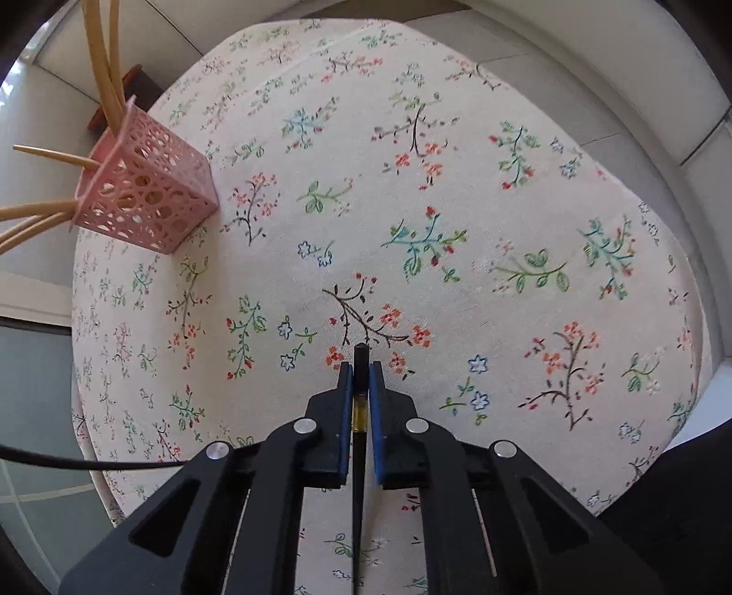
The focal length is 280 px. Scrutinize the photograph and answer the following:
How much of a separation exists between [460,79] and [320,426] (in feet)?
0.750

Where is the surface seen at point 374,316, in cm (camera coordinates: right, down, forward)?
(0.6, 0.7, 14.4)

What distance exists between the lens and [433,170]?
14.6cm

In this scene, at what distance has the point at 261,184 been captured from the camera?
0.584 feet

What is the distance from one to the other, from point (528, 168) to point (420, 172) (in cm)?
6.6

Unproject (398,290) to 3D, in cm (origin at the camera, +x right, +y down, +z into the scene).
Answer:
(1.9, -0.6, 14.3)

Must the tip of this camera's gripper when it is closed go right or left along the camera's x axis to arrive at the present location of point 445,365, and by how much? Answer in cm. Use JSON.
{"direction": "right", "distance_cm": 4.0}

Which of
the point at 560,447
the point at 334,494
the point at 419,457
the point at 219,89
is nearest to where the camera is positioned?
the point at 419,457

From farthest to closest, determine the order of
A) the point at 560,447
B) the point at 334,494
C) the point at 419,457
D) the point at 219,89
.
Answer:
the point at 219,89
the point at 334,494
the point at 560,447
the point at 419,457

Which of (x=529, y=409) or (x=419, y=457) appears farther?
(x=529, y=409)

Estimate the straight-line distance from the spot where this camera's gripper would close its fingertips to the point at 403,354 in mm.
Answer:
24

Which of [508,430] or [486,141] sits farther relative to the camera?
[486,141]

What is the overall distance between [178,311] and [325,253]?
12.9 cm

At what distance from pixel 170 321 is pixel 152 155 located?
127 mm

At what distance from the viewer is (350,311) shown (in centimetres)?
14.8

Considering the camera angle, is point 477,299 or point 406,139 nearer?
point 477,299

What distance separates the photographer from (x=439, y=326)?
13.5 centimetres

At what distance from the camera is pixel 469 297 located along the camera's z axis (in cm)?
13.2

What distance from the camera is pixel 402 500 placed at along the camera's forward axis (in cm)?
12.5

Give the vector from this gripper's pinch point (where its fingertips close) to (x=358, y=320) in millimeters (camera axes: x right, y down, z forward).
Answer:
(-3, -27, 17)

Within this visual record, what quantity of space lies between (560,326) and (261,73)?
1.117 feet

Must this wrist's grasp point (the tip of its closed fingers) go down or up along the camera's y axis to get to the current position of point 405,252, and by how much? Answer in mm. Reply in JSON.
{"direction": "up", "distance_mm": 62}

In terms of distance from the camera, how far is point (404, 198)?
0.487ft

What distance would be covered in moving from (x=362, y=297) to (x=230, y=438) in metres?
0.129

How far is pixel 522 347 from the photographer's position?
0.399 ft

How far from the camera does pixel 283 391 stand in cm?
15.2

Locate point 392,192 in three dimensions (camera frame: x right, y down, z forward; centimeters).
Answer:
(1.8, -6.2, 15.1)
